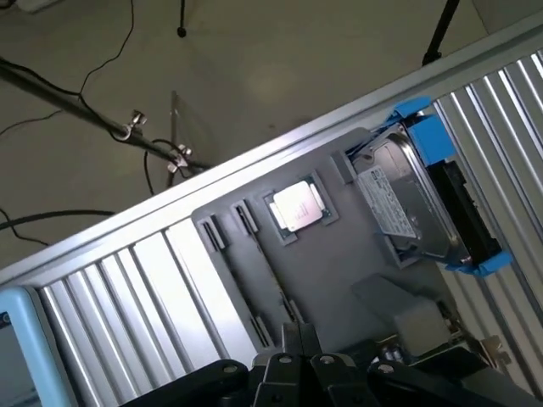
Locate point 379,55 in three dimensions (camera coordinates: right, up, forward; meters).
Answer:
(0.402, 0.561, 1.225)

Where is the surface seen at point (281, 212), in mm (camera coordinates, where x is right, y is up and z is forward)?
(10, -5, 335)

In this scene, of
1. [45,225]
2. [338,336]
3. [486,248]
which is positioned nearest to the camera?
[486,248]

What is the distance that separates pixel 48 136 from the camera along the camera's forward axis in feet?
4.040

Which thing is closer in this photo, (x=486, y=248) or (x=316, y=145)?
(x=486, y=248)

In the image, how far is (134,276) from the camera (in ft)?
1.166

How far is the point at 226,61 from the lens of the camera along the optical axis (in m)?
1.233

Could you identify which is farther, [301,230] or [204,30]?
[204,30]

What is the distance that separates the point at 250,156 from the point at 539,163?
0.310 m

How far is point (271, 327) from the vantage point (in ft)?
1.123

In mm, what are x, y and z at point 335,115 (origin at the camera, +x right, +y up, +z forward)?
(70, 99, 360)

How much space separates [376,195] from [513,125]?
201 millimetres

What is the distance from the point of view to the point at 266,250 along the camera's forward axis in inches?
13.64

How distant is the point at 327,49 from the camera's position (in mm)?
1231

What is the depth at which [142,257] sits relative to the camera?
14.05 inches

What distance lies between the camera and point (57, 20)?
1.249 meters

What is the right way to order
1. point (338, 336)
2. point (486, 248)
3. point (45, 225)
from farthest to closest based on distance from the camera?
point (45, 225), point (338, 336), point (486, 248)

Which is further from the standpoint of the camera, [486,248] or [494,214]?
[494,214]

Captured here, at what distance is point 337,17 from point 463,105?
1065mm

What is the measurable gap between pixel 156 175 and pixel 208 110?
30.2 cm

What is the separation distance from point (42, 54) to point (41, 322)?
1.306 m

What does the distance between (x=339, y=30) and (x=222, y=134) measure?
0.586 m

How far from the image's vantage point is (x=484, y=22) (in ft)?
4.117
